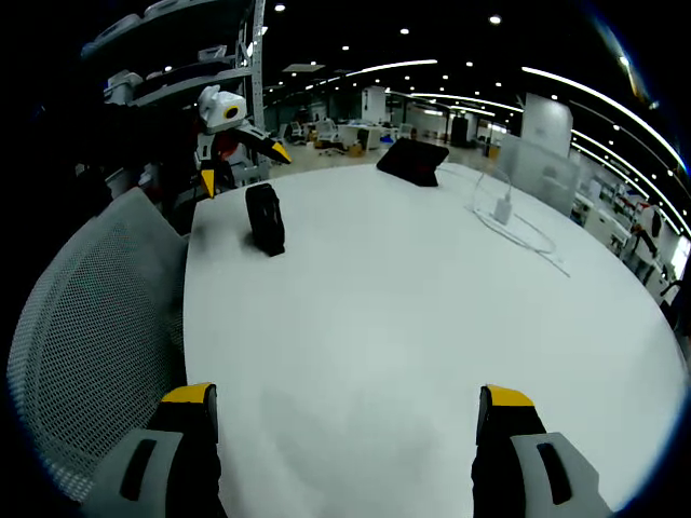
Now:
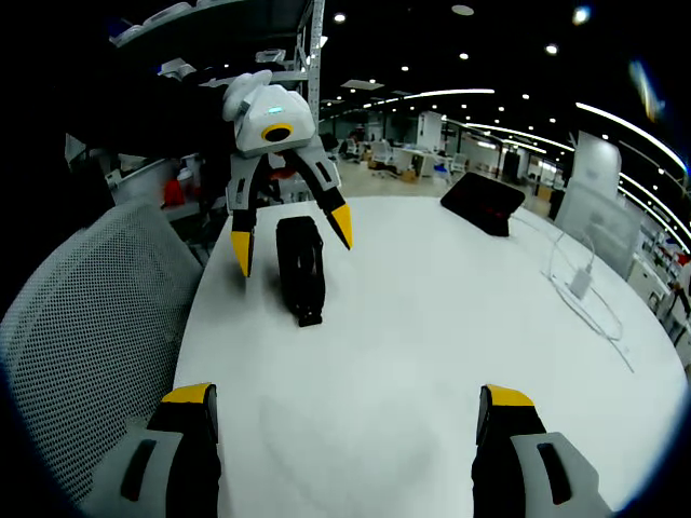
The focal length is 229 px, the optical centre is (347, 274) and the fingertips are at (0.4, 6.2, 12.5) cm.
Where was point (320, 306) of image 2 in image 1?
[282, 240]
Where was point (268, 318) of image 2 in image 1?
[243, 264]
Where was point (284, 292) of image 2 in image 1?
[255, 237]
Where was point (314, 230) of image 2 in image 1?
[274, 191]
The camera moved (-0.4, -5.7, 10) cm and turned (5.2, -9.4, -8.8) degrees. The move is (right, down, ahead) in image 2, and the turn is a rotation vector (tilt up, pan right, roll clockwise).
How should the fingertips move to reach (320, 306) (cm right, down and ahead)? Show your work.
In image 1: (282, 240)
Lens distortion: small
Without the rotation = (282, 240) rotated by (-5.2, 9.4, 8.8) degrees = (326, 255)
Shift in y = 255 - 306 = -51 px
Pixels from centre = 255 - 274 = -19 px
Depth = (focal length * move down - pixels from centre * move ahead) / shift = (229 * (-5.7) - (-19) * 10) / (-51) = (-1305.3 - (-190)) / (-51) = -1115.3 / (-51) = 21.9 cm
Right of the camera = (x - centre x) * depth / focal length = (320 - 347) * 21.9 / 229 = -2.6 cm
Down from the camera = (y - centre y) * depth / focal length = (306 - 274) * 21.9 / 229 = 3.1 cm
Offset = (right, down, depth) - fingertips = (-2.6, 3.1, 21.9) - (0.4, 6.2, 12.5) = (-3.0, -3.1, 9.4) cm
Between the fingers? no
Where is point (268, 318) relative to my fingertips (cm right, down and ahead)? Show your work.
In image 1: (243, 264)
Lens distortion: too large to triangulate
Depth by eye ≈ 23.0 cm
Right of the camera ≈ -8.4 cm
Down from the camera ≈ 4.7 cm
Offset = (right, down, depth) - fingertips = (-8.4, 4.7, 23.0) - (0.4, 6.2, 12.5) = (-8.8, -1.5, 10.5) cm
Between the fingers? no
